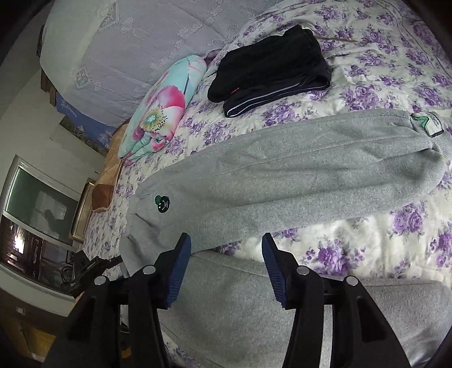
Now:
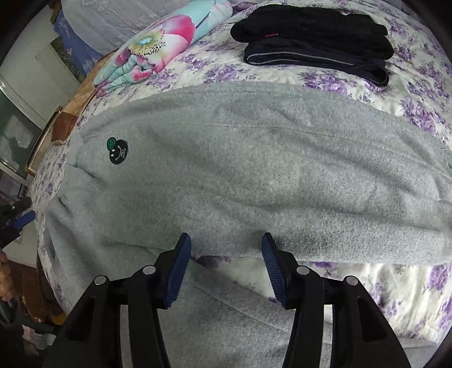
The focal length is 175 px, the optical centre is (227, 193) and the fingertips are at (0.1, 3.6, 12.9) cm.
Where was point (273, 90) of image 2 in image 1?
[244, 139]
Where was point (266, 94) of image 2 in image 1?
[241, 142]
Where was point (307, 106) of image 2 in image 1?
[261, 145]
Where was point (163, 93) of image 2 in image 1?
[183, 159]
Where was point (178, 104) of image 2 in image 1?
[194, 164]
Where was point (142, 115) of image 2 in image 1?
[174, 176]
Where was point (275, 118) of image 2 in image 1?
[247, 160]
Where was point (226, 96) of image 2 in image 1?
[220, 152]
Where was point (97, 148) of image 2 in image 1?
[148, 204]
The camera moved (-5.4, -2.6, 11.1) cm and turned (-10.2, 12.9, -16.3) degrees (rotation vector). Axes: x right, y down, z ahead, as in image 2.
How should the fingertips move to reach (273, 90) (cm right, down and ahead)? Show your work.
Match in image 1: (244, 139)
Lens distortion: too large to triangulate
Estimated depth ≈ 15.4 cm
Right of the camera ≈ 4.8 cm
Down from the camera ≈ -10.6 cm
From the fingertips = (right, down, depth) - fingertips = (4.8, -10.6, 15.4) - (0.1, 3.6, 12.9) = (4.7, -14.2, 2.5) cm
If I closed now, would that point be between the fingertips? no
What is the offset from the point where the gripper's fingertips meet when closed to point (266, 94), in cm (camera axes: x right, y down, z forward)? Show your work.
Match in image 1: (241, 142)
Lens distortion: too large to triangulate
Estimated depth ≈ 15.5 cm
Right of the camera ≈ 4.1 cm
Down from the camera ≈ -10.1 cm
From the fingertips = (right, down, depth) - fingertips = (4.1, -10.1, 15.5) - (0.1, 3.6, 12.9) = (4.0, -13.7, 2.6) cm
If I closed now, would that point be between the fingertips? no
